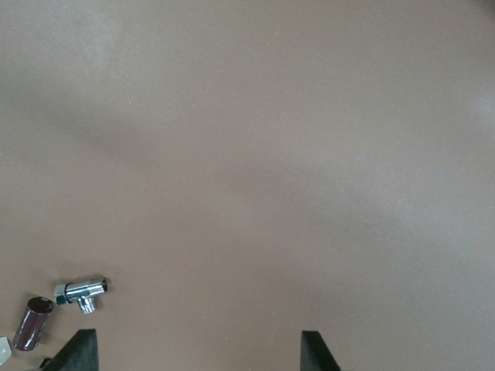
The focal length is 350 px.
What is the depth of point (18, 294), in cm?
42.7
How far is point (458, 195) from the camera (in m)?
0.396
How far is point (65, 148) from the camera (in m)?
0.375
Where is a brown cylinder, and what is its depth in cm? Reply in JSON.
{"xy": [32, 323], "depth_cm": 41.2}
